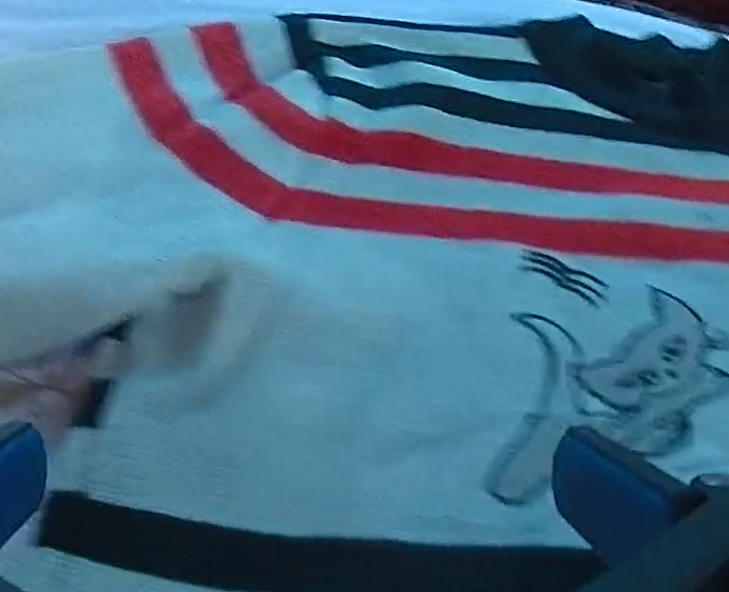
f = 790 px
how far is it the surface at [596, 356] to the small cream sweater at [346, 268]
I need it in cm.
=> 8.1 centimetres
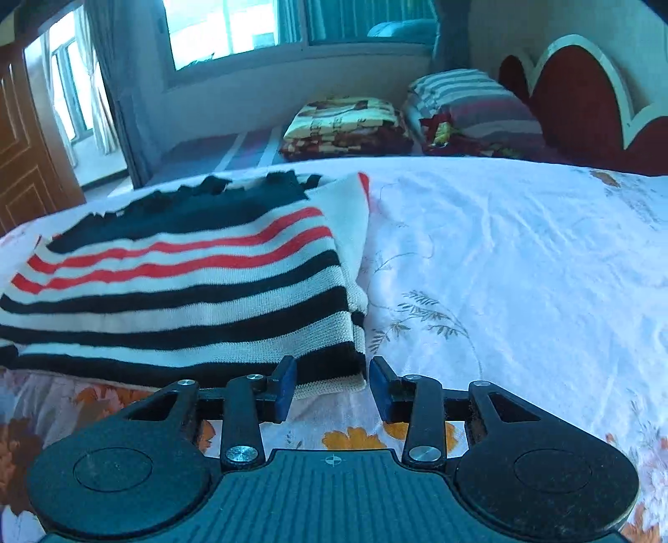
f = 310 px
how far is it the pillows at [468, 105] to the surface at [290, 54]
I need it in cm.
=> 100.2 centimetres
